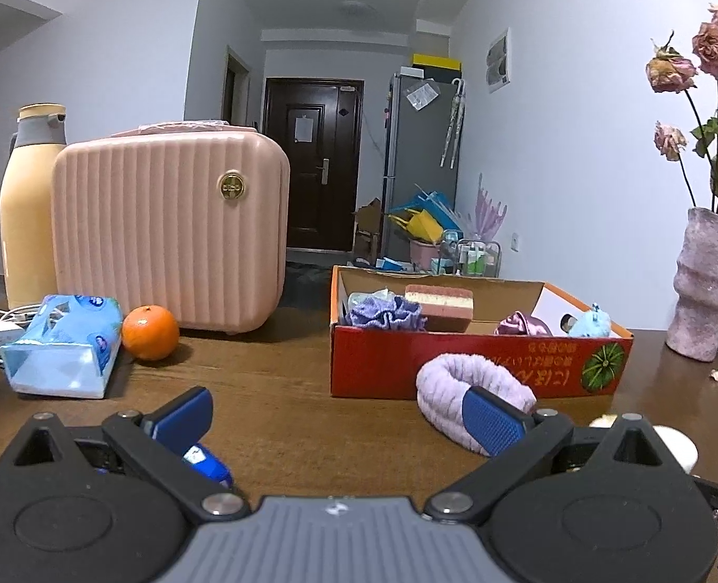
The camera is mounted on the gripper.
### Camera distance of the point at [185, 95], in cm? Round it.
222 centimeters.

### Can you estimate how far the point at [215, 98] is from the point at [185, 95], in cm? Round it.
63 centimeters.

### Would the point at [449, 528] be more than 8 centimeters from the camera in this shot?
No.

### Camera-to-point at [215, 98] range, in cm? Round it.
280 centimeters.

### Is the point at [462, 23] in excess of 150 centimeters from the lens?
Yes.

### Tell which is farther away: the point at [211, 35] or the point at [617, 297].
The point at [211, 35].

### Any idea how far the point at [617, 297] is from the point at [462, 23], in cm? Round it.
277 centimeters.

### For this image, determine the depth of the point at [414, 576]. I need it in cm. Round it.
4 centimeters.

